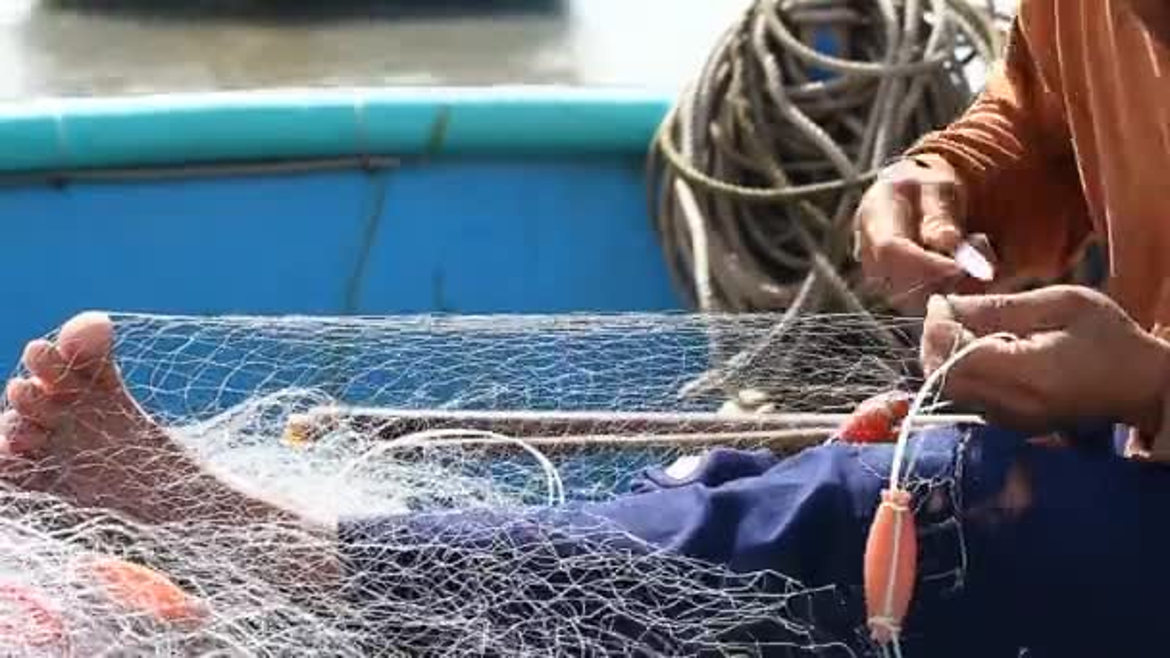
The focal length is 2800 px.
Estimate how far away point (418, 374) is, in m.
2.61
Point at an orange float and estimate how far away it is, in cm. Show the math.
Position in the image: (890, 566)
Edge pixels: (884, 643), (897, 489)
Span in the image = sqrt((897 - 884)^2 + (643 - 489)^2) = 155 px
True span ≈ 11.0 cm
Distance = focal length * true span / span in the image = 2800 * 11.0 / 155 = 198.7 cm
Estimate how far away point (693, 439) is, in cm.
248.4
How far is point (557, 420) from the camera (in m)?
2.58
